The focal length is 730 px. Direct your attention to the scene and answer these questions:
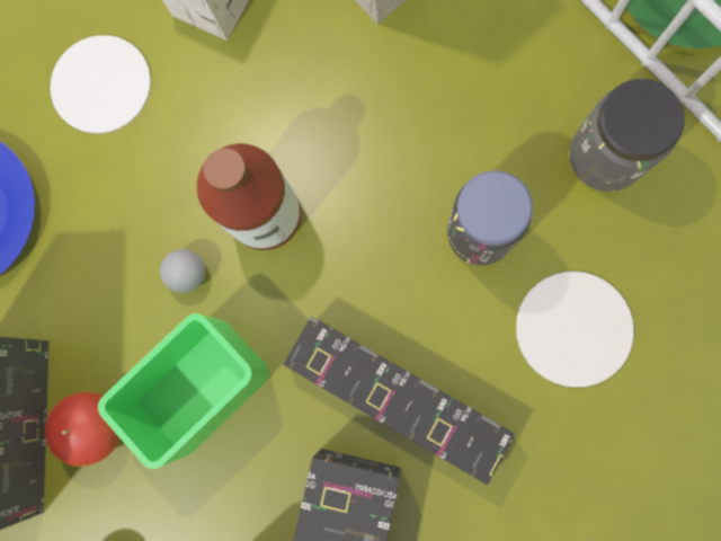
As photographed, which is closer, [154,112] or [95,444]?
[95,444]

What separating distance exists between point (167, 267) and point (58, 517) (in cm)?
24.9

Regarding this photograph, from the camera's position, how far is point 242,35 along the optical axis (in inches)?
28.08

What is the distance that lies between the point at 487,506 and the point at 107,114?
0.509m

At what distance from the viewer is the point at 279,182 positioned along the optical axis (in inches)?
22.59

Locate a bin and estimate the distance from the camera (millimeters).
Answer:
[183, 390], 667 millimeters

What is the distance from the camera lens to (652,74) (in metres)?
0.684

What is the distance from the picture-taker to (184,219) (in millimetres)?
692

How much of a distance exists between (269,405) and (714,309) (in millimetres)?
409

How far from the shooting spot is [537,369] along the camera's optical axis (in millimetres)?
650

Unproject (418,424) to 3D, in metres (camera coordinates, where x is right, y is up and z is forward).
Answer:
(0.049, -0.129, 0.614)

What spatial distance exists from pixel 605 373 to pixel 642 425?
0.181 feet

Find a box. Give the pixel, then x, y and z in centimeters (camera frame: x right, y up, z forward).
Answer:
(400,400), at (3.4, -11.0, 61.8)

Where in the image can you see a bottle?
(249, 196)

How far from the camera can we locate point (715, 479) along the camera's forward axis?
2.075 ft

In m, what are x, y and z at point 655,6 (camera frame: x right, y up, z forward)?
(0.277, 0.248, 0.686)

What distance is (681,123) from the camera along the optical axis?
0.569m

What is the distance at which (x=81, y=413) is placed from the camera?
0.618 m

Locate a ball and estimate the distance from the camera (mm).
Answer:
[183, 271], 645 mm

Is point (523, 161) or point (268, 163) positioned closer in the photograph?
point (268, 163)

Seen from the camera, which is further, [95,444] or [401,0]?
[401,0]
